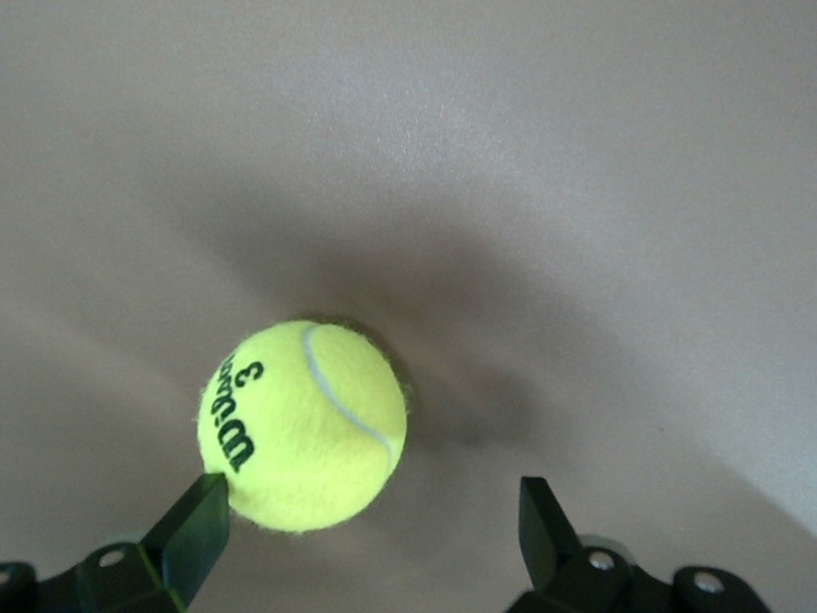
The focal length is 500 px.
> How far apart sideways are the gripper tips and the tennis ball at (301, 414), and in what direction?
It's 21mm left.
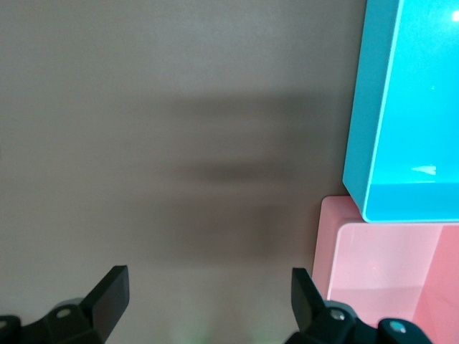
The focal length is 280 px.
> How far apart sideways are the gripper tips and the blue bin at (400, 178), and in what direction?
It's 291mm right.
